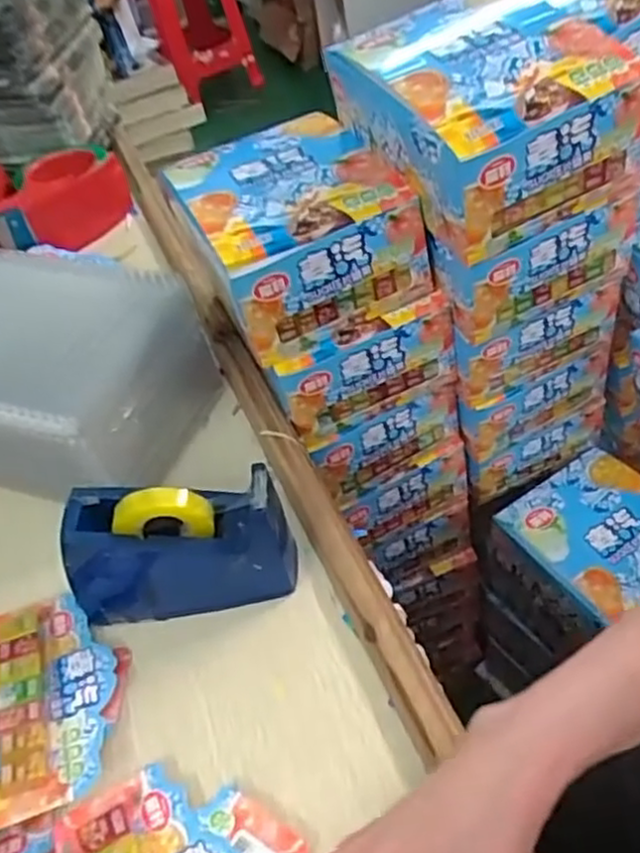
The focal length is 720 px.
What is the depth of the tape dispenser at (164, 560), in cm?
45.9
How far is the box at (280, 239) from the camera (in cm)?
58.5
